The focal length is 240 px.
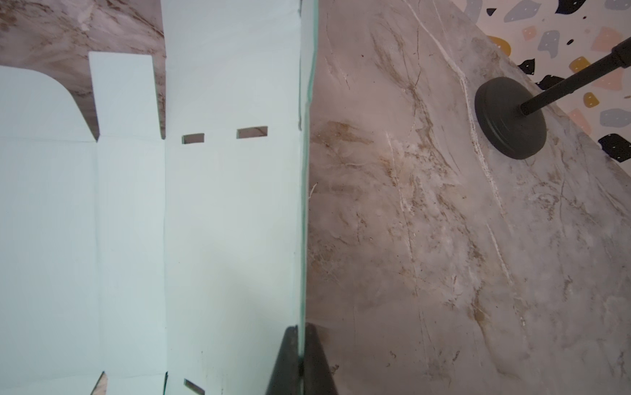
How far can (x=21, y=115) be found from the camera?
16.1 cm

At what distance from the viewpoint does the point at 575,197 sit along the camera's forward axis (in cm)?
37.6

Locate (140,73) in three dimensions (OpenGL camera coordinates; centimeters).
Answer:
(-14.2, 9.4, -18.9)

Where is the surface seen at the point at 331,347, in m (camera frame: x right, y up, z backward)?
(0.013, -0.119, -0.207)

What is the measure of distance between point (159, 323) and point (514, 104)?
18.59 inches

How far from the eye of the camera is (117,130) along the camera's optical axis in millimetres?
177

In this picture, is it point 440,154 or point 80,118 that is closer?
point 80,118

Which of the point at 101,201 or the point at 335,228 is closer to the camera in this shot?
the point at 101,201

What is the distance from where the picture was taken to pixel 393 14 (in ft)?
1.133

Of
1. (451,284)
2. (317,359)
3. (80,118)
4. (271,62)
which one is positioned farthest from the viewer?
(451,284)

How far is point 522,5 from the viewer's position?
0.389 meters

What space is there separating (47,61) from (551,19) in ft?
2.016

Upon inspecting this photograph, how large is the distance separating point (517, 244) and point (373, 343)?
8.86 inches

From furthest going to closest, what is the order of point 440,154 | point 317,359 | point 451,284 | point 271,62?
point 440,154 > point 451,284 > point 271,62 > point 317,359

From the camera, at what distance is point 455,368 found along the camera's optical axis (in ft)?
0.795

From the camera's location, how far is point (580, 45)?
38.8 cm

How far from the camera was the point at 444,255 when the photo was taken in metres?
0.271

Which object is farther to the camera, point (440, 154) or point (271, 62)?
point (440, 154)

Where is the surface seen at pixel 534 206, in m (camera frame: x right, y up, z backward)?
(0.288, -0.011, -0.341)

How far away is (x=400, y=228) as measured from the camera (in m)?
0.261

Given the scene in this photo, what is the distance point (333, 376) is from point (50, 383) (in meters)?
0.193

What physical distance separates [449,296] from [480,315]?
4.2cm

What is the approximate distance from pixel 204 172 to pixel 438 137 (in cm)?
28.1
